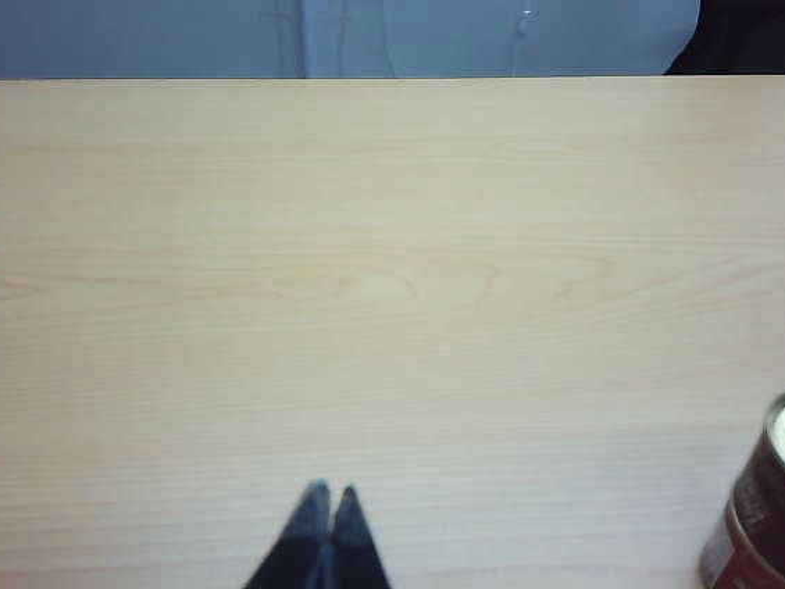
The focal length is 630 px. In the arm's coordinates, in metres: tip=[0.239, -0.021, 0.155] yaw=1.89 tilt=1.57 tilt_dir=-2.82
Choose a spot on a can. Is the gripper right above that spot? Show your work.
Can: at (767, 543)
Spot straight below the gripper: below the picture
Error right in the picture: about 0.121 m
Error up in the picture: about 0.061 m
Picture right, in the arm's axes = (cos(yaw), sin(yaw)) = (cos(1.89), sin(1.89)) = (-0.314, 0.949)
Picture up, in the arm's axes = (-sin(yaw), cos(yaw)) = (-0.949, -0.314)
Move = error right * picture right + error up * picture up = 0.121 * (-0.314, 0.949) + 0.061 * (-0.949, -0.314) = (-0.096, 0.096) m
Target = tip + move = (0.239, -0.021) + (-0.096, 0.096) = (0.143, 0.075) m
Distance to move = sqrt((-0.096)^2 + 0.096^2) = 0.136 m
Lined up (within 0.02 m)? 0.136 >= 0.02, so no
